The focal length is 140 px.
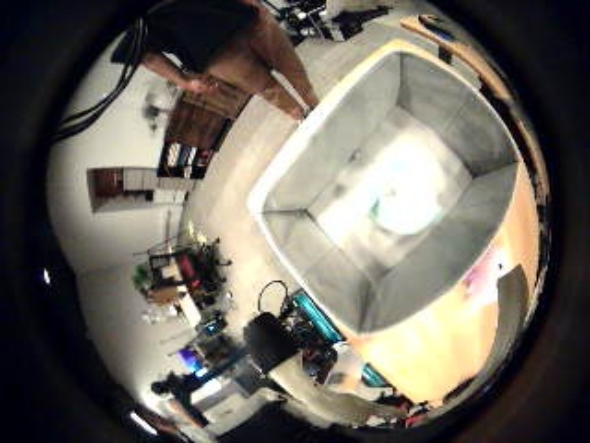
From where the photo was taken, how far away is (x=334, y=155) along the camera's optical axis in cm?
21.2

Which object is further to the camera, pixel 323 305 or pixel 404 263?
pixel 404 263

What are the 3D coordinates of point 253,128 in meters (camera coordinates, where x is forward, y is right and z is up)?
(1.434, -0.471, 1.063)

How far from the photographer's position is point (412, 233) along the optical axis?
0.670 feet

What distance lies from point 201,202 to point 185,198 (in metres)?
0.795

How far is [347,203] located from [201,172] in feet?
8.391

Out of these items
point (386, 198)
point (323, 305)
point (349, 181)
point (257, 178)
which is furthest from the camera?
point (257, 178)

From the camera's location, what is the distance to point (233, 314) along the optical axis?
2.037 metres

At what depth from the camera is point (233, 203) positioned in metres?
1.697

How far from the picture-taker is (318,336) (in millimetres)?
449

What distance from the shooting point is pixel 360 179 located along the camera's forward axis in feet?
0.831

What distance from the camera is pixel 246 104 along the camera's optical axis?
1.472 meters

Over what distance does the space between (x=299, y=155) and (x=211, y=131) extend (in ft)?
6.747

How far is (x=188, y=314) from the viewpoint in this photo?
1.784m

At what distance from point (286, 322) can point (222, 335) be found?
10.425 ft

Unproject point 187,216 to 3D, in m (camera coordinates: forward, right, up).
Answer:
(2.657, -2.394, 0.024)

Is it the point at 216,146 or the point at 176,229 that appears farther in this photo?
the point at 176,229

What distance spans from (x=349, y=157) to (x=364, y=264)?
216mm

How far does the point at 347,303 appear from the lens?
172 mm

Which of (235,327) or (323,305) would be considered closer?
(323,305)

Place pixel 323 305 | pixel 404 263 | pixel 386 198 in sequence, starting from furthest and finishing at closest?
pixel 386 198 → pixel 404 263 → pixel 323 305

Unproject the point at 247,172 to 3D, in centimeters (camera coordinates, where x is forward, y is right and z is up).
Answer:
(151.6, -52.2, 52.4)

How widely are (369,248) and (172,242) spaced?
424.1cm
